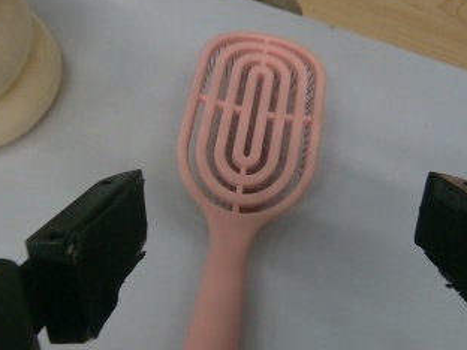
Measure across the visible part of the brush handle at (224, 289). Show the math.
True span ≈ 2.0 cm
Edges: (201, 286), (242, 293)
Span in pixels = √((242 − 201)² + (293 − 286)²) = 42 px
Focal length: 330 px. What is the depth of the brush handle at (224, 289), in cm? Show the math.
Depth = focal length × true span / span in pixels = 330 × 2.0 / 42 = 15.7 cm
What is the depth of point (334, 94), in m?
0.22
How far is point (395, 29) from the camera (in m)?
0.27
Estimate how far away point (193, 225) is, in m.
0.19
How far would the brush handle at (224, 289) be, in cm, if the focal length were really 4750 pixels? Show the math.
Depth = focal length × true span / span in pixels = 4750 × 2.0 / 42 = 226.2 cm
